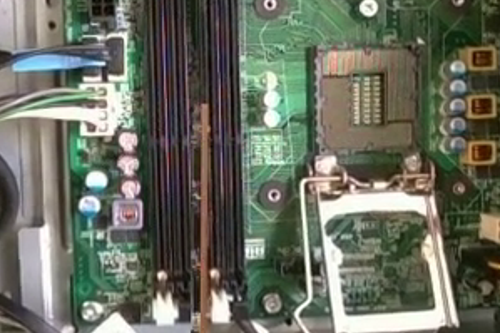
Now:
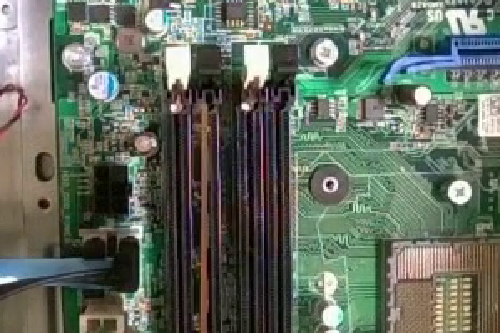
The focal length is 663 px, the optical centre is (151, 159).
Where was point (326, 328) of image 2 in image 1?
[268, 113]
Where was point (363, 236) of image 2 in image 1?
[296, 44]
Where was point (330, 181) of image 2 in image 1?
[269, 1]
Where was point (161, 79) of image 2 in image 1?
out of view
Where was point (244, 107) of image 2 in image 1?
out of view
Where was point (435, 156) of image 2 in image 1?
out of view
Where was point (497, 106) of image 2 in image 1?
out of view
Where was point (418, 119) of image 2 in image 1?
out of view
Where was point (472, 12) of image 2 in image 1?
out of view
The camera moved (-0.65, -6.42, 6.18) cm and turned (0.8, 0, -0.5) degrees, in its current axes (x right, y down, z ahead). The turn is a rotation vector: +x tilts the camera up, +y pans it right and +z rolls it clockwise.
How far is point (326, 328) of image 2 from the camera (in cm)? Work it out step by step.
Same point in image 1: (268, 113)
Lens distortion: small
Corrected for the turn = (268, 113) rotated by (-0.8, 0, 0.5) degrees = (268, 123)
Shift in y = 123 - 328 = -205 px
Pixels from centre = 123 - 159 = -36 px
Depth = (focal length × move down - pixels from centre × move ahead) / shift = (663 × (-6.42) - (-36) × 6.18) / (-205) = (-4256.46 - (-222.48)) / (-205) = -4033.98 / (-205) = 19.7 cm
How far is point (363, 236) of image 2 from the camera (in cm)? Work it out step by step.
Same point in image 1: (296, 44)
Lens distortion: small
Corrected for the turn = (296, 44) rotated by (-0.8, 0, 0.5) degrees = (297, 55)
Shift in y = 55 - 236 = -181 px
Pixels from centre = 55 - 159 = -104 px
Depth = (focal length × move down - pixels from centre × move ahead) / shift = (663 × (-6.42) - (-104) × 6.18) / (-181) = (-4256.46 - (-642.72)) / (-181) = -3613.74 / (-181) = 20.0 cm
